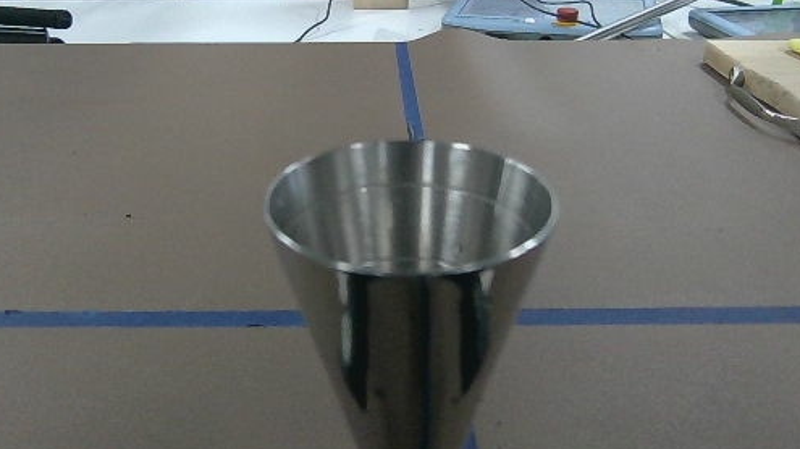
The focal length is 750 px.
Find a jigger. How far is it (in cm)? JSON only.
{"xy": [412, 288], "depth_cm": 10.4}
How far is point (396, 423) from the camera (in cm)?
12.5
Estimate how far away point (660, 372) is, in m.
0.257
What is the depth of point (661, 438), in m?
0.229
